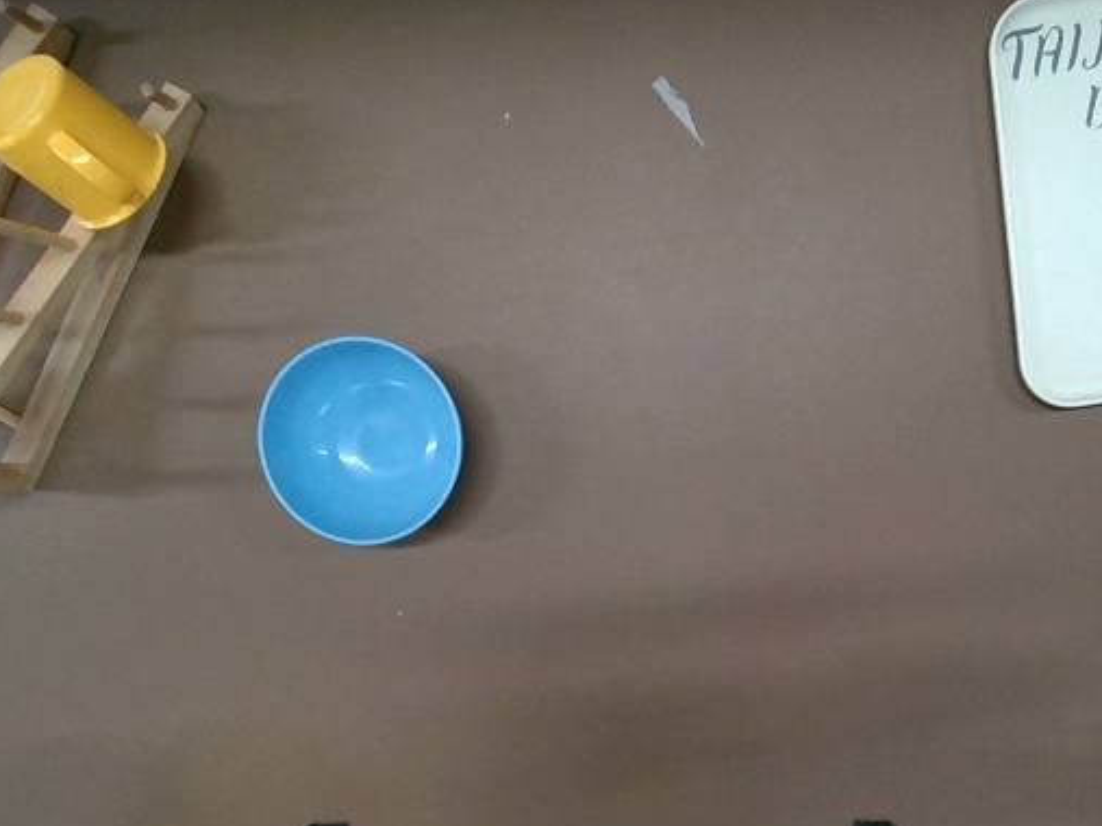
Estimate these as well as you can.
Question: Check whether the width of the blue bowl at (x=359, y=435) is under 30 cm.
Answer: Yep.

